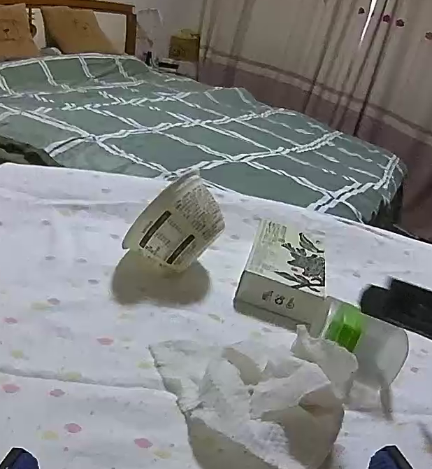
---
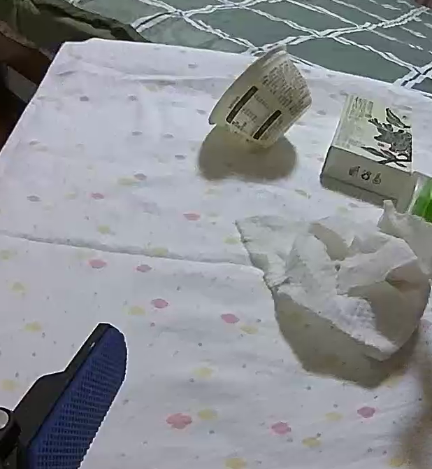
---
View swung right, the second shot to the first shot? yes
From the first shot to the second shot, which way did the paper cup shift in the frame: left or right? right
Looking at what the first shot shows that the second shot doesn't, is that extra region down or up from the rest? up
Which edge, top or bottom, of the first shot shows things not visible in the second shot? top
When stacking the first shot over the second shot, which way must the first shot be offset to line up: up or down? up
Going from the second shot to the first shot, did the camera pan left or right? right
